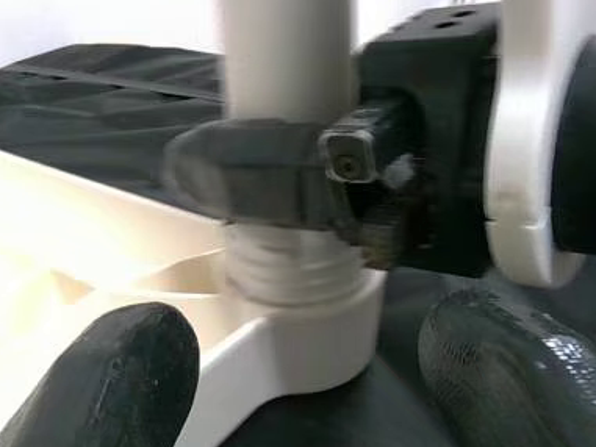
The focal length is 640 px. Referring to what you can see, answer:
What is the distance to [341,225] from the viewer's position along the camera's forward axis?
147 mm

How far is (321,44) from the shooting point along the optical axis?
0.533ft

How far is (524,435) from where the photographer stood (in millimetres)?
68

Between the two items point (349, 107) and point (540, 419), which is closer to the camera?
point (540, 419)

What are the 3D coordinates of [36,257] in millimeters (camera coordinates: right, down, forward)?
(-109, 14, 258)

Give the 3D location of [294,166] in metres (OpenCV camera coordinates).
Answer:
(-0.001, -0.013, 0.148)

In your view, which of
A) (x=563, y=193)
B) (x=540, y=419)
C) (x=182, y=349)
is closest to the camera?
(x=540, y=419)

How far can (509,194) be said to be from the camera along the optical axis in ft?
0.407

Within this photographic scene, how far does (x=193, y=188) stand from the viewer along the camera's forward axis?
0.590 ft

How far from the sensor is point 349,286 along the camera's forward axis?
0.194 m

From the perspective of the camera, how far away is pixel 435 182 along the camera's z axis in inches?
5.46

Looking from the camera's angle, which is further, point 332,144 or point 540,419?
point 332,144

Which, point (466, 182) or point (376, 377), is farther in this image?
point (376, 377)

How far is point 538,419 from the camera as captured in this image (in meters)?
0.066

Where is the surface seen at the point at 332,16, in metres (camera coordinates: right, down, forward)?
(0.008, -0.050, 0.162)

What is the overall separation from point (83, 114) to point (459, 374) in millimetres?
430

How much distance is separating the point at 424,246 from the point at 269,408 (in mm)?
85

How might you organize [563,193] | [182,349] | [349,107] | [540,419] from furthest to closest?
[349,107] → [563,193] → [182,349] → [540,419]

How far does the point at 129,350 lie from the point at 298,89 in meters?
0.104

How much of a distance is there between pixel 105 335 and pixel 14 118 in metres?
0.437

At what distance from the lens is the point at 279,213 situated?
0.527 ft

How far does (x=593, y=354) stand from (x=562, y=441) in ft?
0.049

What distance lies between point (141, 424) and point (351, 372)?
0.144m
